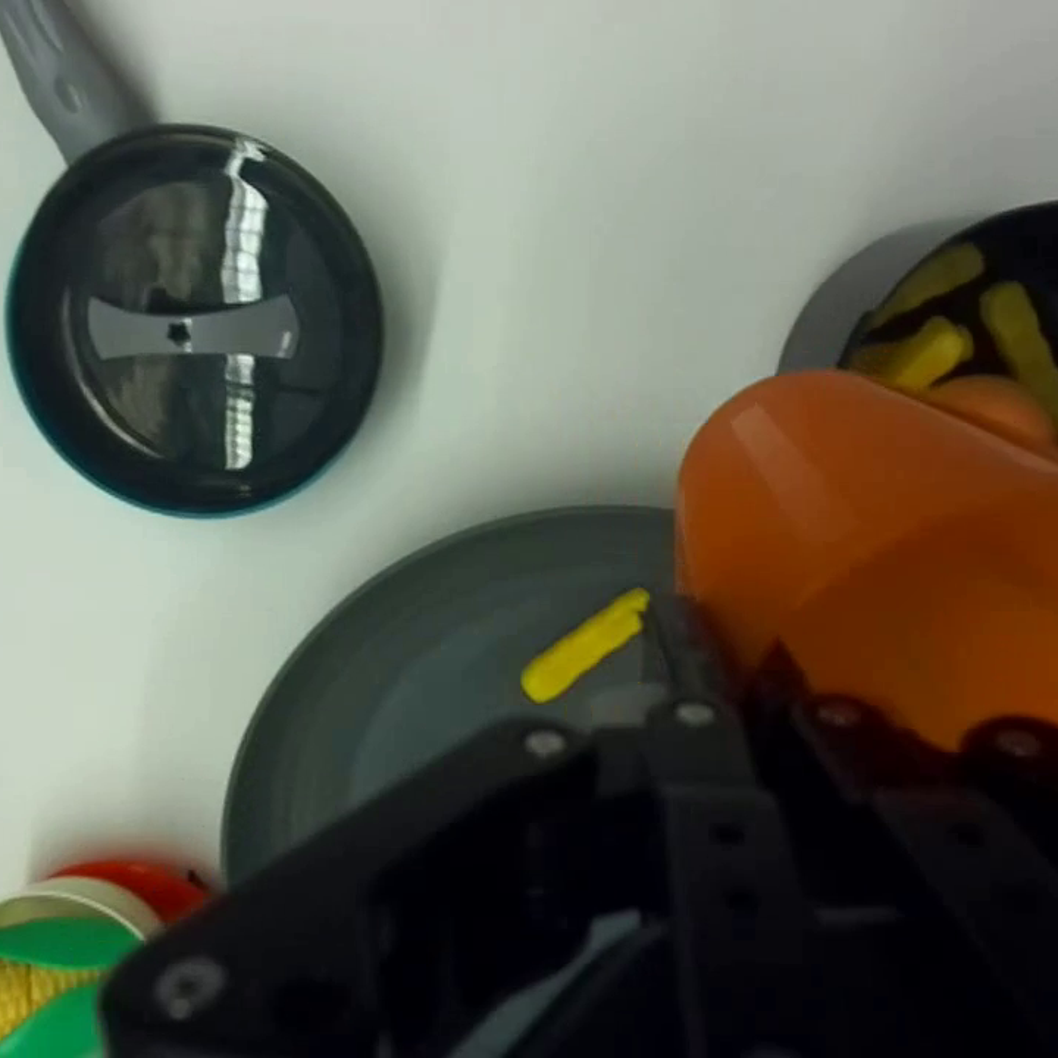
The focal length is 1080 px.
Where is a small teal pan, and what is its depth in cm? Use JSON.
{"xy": [193, 296], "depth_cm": 32.6}
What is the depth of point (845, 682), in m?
0.199
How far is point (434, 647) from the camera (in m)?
0.375
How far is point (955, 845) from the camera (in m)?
0.096
